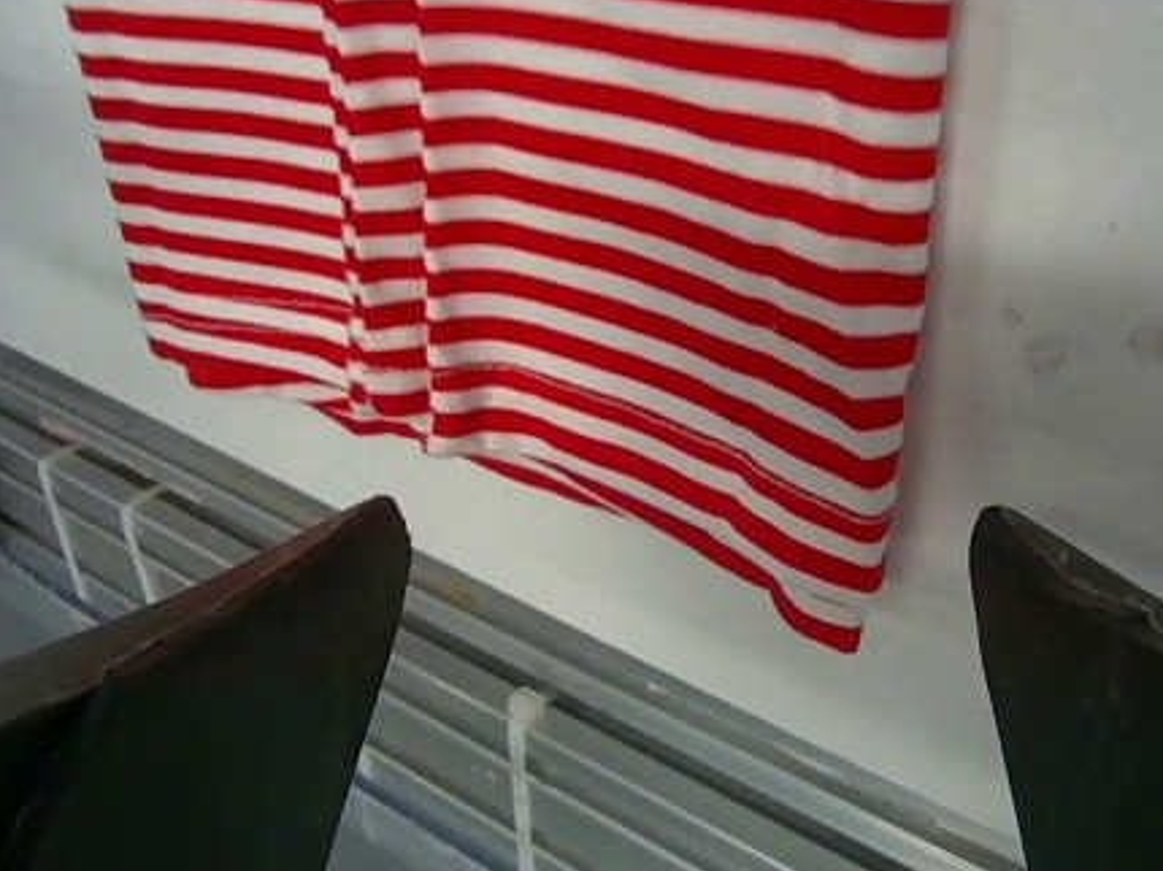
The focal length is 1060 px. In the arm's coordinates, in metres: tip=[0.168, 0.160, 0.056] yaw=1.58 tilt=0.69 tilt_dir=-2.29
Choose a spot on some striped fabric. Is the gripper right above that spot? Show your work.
Striped fabric: at (517, 71)
Spot straight below the gripper: (781, 452)
Gap right in the image ≈ -0.056 m
Gap up in the image ≈ 0.054 m
Image right, in the arm's axes = (cos(yaw), sin(yaw)) = (cos(1.58), sin(1.58)) = (-0.009, 1.000)
Image up, in the arm's axes = (-sin(yaw), cos(yaw)) = (-1.000, -0.009)
Move = gap right × image right + gap up × image up = -0.056 × (-0.009, 1.000) + 0.054 × (-1.000, -0.009) = (-0.053, -0.056) m
Target = tip + move = (0.168, 0.160) + (-0.053, -0.056) = (0.115, 0.104) m
Length of the move = √((-0.053)² + (-0.056)²) = 0.077 m
Lined up (within 0.02 m)? 0.077 ≥ 0.02, so no
